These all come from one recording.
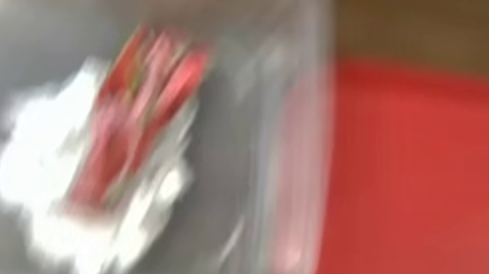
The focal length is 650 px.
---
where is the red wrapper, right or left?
left

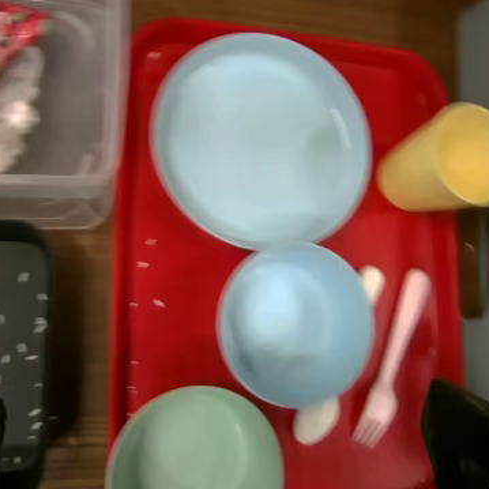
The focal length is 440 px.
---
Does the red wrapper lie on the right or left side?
left

